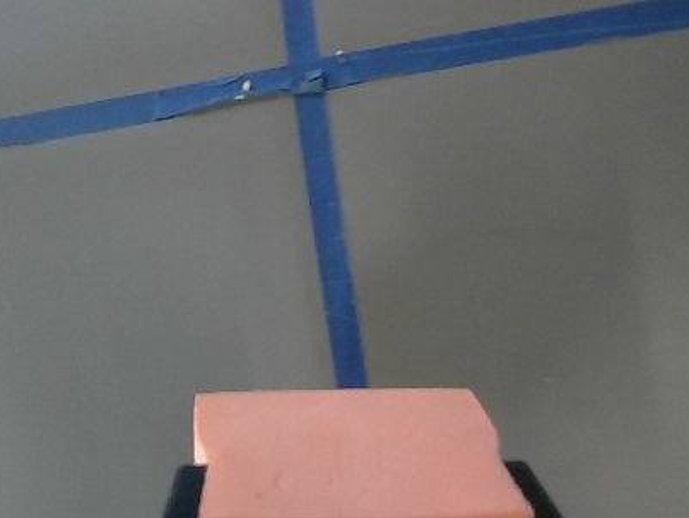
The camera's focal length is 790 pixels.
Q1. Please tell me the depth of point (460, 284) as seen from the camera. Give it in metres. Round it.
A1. about 0.24 m

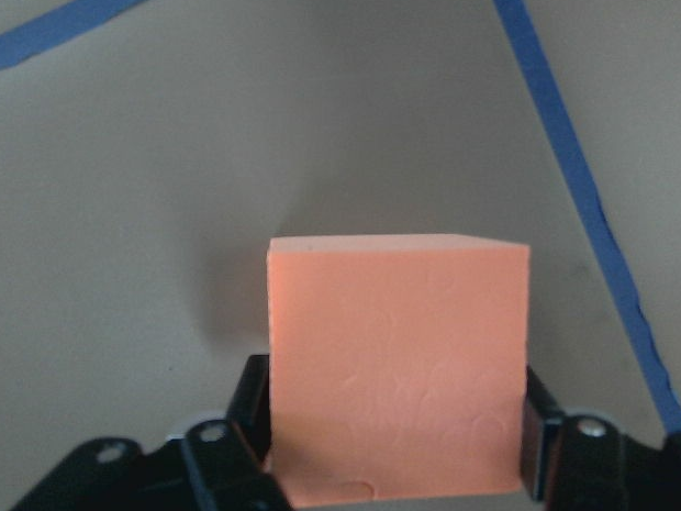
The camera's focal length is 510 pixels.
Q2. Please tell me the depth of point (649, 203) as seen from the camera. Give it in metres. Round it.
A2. about 0.19 m

